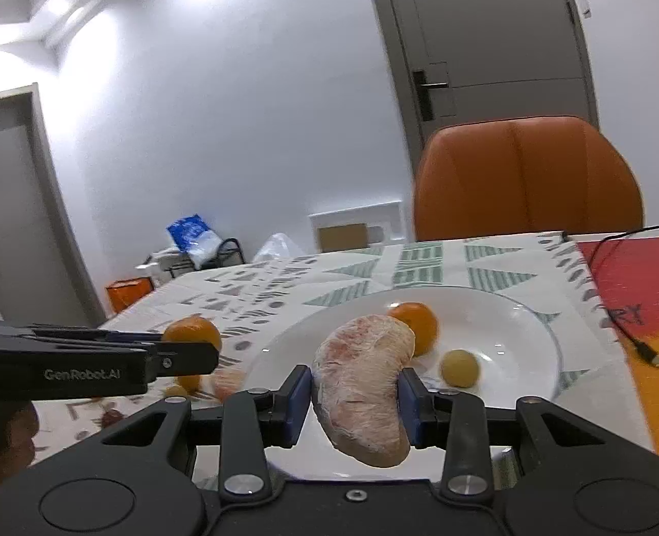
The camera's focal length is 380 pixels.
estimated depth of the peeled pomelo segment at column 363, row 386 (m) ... 0.12
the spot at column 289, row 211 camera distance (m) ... 1.92
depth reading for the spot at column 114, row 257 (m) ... 2.51
